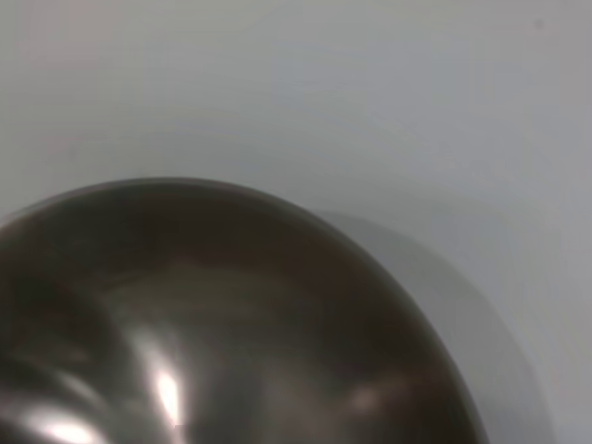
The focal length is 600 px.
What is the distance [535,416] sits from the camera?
24.1cm

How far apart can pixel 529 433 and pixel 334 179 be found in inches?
5.31

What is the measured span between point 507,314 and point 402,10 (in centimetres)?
15.9

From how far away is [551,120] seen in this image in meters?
0.276

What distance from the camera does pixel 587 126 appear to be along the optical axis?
0.273 m

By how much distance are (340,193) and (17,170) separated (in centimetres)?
16.5

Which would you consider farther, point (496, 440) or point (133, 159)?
point (133, 159)

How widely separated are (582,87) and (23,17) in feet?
0.961

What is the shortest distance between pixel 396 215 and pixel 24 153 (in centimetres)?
19.1

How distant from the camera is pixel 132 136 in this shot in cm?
30.8

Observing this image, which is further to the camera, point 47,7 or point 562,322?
point 47,7

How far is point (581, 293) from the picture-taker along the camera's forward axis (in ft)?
0.825

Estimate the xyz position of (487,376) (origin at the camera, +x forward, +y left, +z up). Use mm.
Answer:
(248, -78, -63)

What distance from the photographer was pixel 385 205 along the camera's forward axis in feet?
0.904

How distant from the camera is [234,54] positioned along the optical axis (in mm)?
313

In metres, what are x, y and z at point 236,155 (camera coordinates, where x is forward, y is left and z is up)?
(0.297, 0.029, 0.033)

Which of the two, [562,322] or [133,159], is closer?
[562,322]

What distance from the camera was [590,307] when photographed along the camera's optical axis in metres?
0.249

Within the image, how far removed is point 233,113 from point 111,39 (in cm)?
8.3

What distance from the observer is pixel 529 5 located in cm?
29.5

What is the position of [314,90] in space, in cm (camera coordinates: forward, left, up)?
(30.0, -0.9, 6.5)
